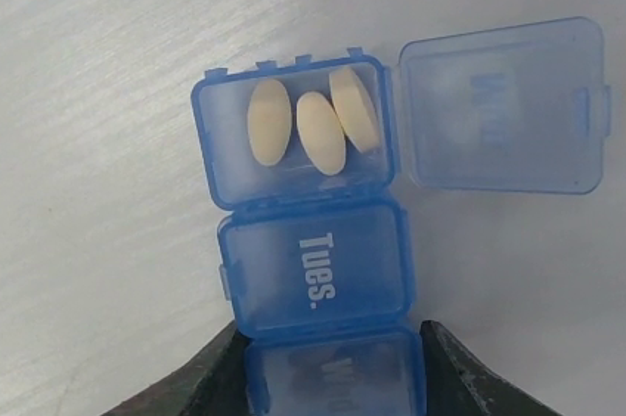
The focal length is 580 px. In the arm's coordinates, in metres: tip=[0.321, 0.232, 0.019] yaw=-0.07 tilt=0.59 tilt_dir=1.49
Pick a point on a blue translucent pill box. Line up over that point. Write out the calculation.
Blue translucent pill box: pixel (501, 108)
Going straight down, the gripper lands at: (341, 335)
Error right in the image ≈ 0.029 m
Error up in the image ≈ 0.058 m
Image right, in the arm's axes = (cos(yaw), sin(yaw)) = (cos(-0.07), sin(-0.07)) = (0.998, -0.070)
Image up, in the arm's axes = (-sin(yaw), cos(yaw)) = (0.070, 0.998)
Move = error right × image right + error up × image up = 0.029 × (0.998, -0.070) + 0.058 × (0.070, 0.998) = (0.033, 0.056) m
Target = tip + move = (0.321, 0.232) + (0.033, 0.056) = (0.354, 0.288) m
Length of the move = √(0.033² + 0.056²) = 0.065 m
Lined up before the move (within 0.02 m)? 0.065 ≥ 0.02, so no
